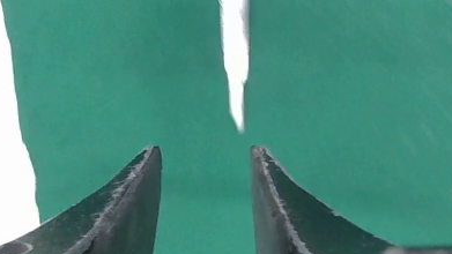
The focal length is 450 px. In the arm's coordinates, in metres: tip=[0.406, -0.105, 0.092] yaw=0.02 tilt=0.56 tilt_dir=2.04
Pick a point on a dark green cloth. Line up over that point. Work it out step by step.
Dark green cloth: pixel (438, 125)
Where the gripper would land: (252, 80)
Offset right in the image ≈ 0.085 m
Offset up in the image ≈ -0.013 m
Image right, in the arm's axes = (cos(yaw), sin(yaw)) = (cos(0.02), sin(0.02)) = (1.000, 0.020)
Image up, in the arm's axes = (-sin(yaw), cos(yaw)) = (-0.020, 1.000)
Move = offset right * image right + offset up * image up = 0.085 * (1.000, 0.020) + (-0.013) * (-0.020, 1.000) = (0.085, -0.011) m
Target = tip + move = (0.406, -0.105) + (0.085, -0.011) = (0.491, -0.116) m
Distance to move = sqrt(0.085^2 + (-0.011)^2) = 0.086 m
Lined up to begin with (within 0.02 m)? 0.086 >= 0.02, so no
